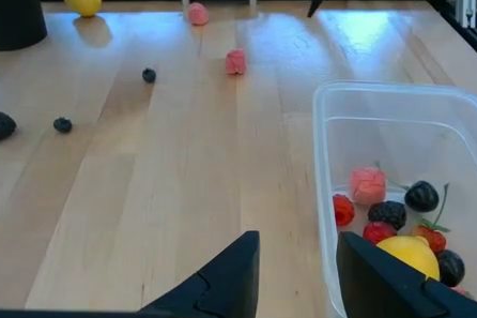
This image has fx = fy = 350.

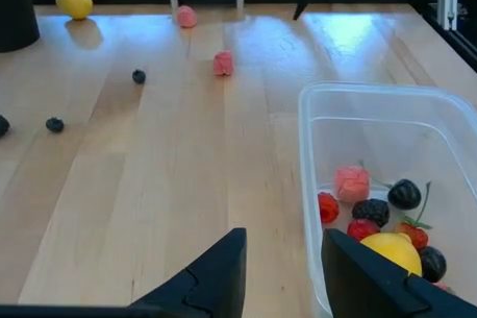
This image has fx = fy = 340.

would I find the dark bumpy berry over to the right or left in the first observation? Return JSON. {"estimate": "right"}
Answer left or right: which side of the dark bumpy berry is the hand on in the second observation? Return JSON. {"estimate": "left"}
